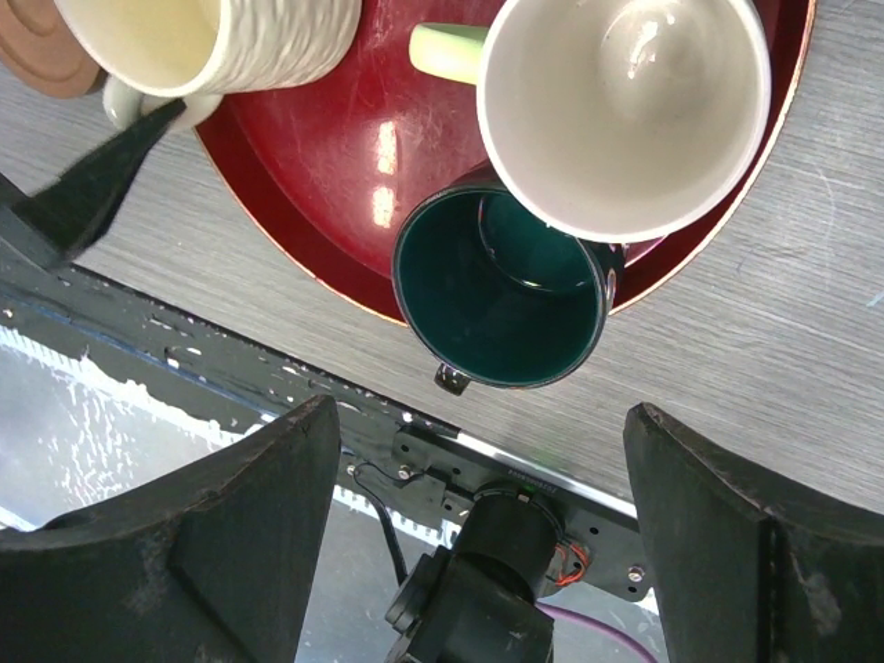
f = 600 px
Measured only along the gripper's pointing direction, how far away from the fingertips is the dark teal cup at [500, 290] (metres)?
0.133 metres
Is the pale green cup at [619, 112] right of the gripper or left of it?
Right
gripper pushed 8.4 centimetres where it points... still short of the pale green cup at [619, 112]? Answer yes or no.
Yes
